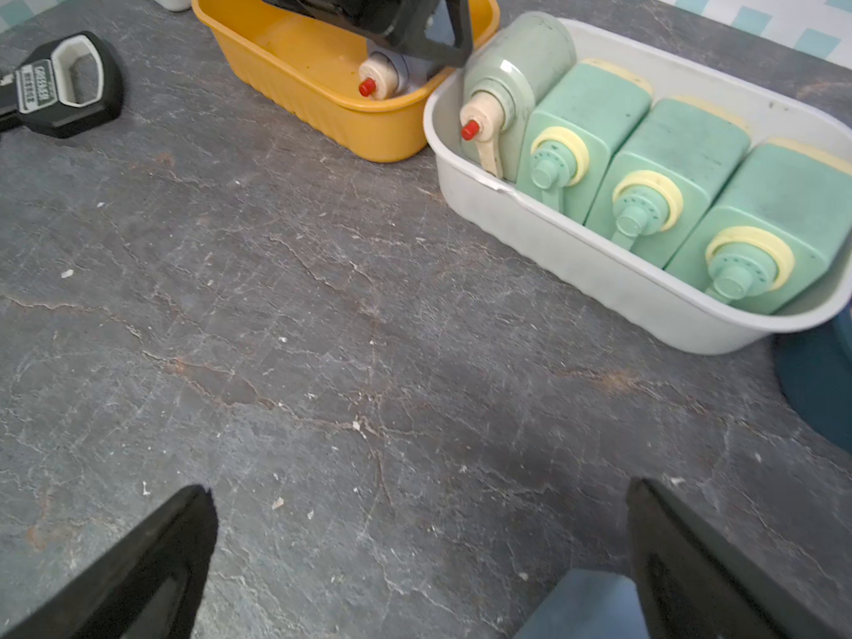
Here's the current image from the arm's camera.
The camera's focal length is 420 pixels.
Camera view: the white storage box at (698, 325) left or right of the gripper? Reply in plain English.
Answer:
Right!
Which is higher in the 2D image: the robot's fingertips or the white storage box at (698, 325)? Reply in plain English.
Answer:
In the 2D image, the white storage box at (698, 325) appears higher than the robot's fingertips.
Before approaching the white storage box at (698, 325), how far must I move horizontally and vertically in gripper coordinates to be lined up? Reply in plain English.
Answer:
You'd move 5.8 inches right and 1.2 inches down.
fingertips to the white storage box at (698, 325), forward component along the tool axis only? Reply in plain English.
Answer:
Roughly 5.0 inches.
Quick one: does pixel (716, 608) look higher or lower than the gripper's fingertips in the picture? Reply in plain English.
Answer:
In the picture, pixel (716, 608) appears lower than the gripper's fingertips.
